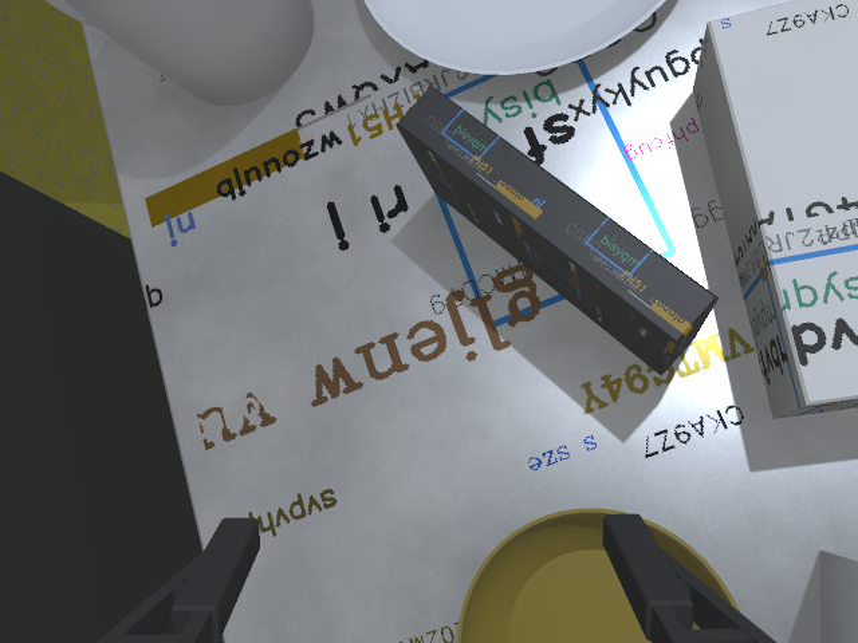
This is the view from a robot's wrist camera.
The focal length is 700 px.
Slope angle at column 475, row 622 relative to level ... 62 degrees
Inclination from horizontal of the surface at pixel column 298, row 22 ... 83 degrees
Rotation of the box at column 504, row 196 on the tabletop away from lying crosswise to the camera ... 44 degrees
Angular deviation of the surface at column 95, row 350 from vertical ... 0 degrees
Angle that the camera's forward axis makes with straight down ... 19 degrees
